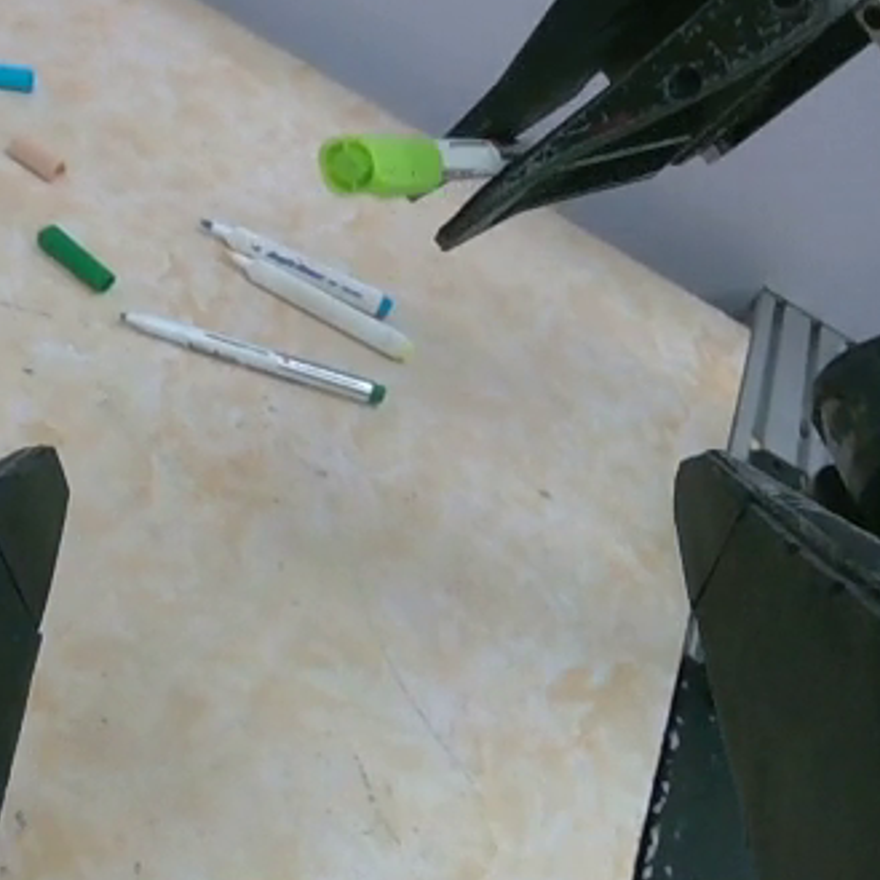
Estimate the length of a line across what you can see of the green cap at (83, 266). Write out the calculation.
Physical size ≈ 4.4 cm
Edges: (41, 231), (109, 287)
Size in the image = √((109 − 41)² + (287 − 231)²) = 88 px
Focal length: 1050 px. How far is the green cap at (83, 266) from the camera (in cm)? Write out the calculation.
Distance = focal length × physical size / size in the image = 1050 × 4.4 / 88 = 52.5 cm
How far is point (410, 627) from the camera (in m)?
0.42
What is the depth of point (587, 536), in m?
0.50
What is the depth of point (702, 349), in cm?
68.5
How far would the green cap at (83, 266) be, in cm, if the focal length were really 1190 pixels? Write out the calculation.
Distance = focal length × physical size / size in the image = 1190 × 4.4 / 88 = 59.5 cm
